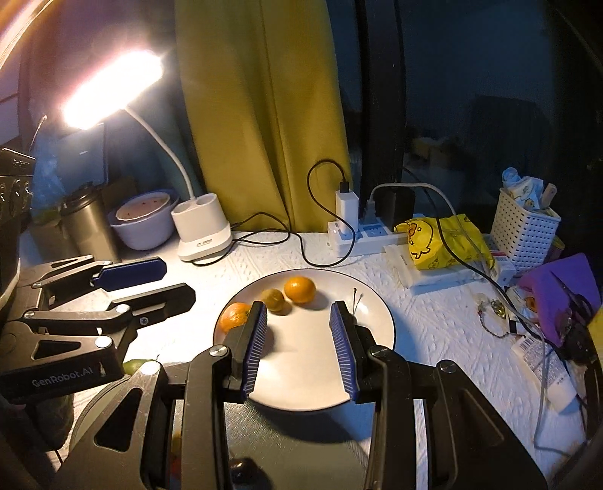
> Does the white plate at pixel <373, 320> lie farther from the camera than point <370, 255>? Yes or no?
No
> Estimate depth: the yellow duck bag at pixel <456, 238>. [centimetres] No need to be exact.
Roughly 26 centimetres from the viewpoint.
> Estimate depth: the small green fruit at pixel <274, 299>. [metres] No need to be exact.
It's roughly 0.25 metres from the lens.
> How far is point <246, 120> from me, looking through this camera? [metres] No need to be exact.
The depth is 0.29 metres.
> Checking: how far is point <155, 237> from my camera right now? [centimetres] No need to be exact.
It's roughly 38 centimetres from the lens.
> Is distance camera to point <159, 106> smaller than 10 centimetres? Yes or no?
No
